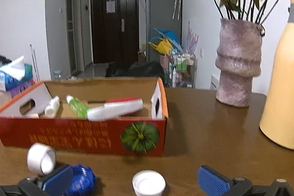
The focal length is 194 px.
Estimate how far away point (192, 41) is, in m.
2.06
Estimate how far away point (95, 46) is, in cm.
451.2
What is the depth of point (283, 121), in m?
0.30
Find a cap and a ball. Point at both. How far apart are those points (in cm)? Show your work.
Cap: pixel (148, 185), depth ≈ 23.6 cm
Ball: pixel (81, 181), depth ≈ 24.0 cm
Difference across the image ≈ 8.8 cm
Depth difference = 24.0 - 23.6 = 0.4 cm
Distance = √(difference across the image² + depth difference²) = √(8.8² + 0.4²) = 8.8 cm
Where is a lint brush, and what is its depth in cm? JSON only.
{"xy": [115, 110], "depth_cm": 28.5}
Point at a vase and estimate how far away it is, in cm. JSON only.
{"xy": [237, 63], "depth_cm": 43.1}
